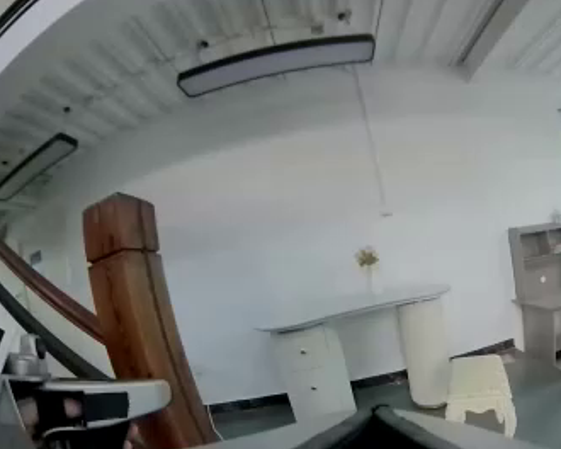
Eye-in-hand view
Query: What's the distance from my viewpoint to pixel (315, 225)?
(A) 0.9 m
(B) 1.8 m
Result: B
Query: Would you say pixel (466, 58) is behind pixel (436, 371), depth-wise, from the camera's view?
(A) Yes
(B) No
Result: A
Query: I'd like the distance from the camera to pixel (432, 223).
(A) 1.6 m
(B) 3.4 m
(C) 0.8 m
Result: A
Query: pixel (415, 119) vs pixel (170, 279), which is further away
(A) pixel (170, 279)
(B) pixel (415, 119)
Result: A
